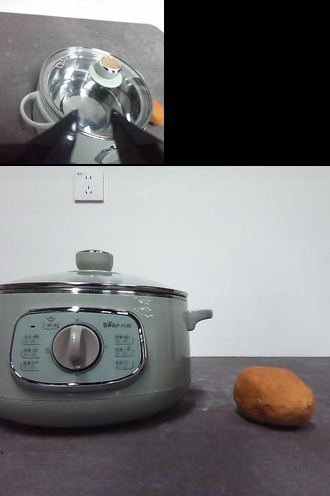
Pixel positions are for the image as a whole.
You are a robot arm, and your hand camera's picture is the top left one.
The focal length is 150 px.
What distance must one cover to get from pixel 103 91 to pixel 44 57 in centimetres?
24.6

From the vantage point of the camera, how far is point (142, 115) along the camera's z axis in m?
0.313

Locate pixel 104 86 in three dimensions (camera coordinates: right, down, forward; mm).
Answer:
(43, 7, 289)

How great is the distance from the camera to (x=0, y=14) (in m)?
0.661

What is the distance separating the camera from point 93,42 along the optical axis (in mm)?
707

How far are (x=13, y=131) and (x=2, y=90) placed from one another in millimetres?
122

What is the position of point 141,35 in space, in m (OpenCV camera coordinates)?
(0.363, -0.287, 0.923)

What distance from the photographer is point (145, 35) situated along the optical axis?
36.54 inches

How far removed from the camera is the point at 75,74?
39.8 cm

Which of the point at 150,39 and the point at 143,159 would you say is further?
the point at 150,39

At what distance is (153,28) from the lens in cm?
106.2

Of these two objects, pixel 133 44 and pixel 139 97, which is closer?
pixel 139 97

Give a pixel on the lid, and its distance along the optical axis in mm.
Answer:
(85, 82), 423 mm

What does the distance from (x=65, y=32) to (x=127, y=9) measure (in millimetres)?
467

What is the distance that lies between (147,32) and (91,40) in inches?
18.75

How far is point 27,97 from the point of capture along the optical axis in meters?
0.278

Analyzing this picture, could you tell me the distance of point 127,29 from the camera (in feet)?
3.010

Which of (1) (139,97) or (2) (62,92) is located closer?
(1) (139,97)
